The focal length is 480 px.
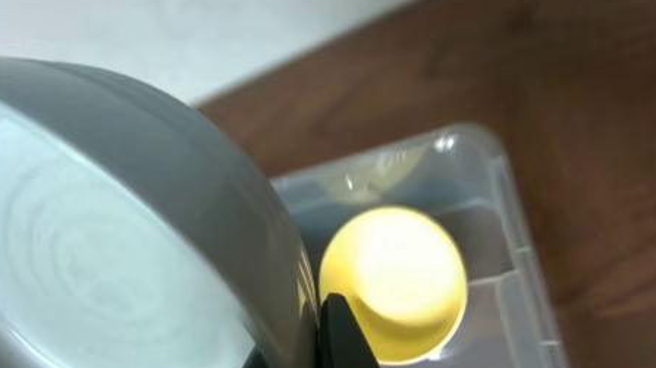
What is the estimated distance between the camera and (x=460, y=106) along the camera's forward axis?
0.46m

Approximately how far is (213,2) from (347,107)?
0.578ft

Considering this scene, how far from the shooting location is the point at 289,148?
1.766 ft

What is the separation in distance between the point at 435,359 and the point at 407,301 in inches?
2.15

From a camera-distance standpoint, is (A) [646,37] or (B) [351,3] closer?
(A) [646,37]

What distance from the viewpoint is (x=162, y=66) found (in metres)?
0.51

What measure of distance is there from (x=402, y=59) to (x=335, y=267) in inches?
9.23

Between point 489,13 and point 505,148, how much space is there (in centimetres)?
14.4

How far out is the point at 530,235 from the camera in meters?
0.40

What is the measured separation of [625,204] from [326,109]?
0.971 feet

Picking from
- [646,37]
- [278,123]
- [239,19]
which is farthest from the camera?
[278,123]

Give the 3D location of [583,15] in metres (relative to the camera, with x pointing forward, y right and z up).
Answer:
(0.430, 0.230, 0.153)

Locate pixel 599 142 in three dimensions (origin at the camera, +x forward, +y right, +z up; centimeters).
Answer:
(39.7, 22.2, 3.4)

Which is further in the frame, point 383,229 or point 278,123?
point 278,123

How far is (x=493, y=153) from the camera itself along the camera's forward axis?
43.3 centimetres

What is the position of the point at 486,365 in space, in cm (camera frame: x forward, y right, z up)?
(39.2, 12.6, -14.5)

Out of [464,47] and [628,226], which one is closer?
[628,226]

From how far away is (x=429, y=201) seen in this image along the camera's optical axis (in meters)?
0.45

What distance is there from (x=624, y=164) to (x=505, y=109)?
105mm

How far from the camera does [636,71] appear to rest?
39.8 centimetres

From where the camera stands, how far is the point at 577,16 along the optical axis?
1.416 ft

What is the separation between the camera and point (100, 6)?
41.7 centimetres

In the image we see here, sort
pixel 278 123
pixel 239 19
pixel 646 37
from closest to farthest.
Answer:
1. pixel 646 37
2. pixel 239 19
3. pixel 278 123
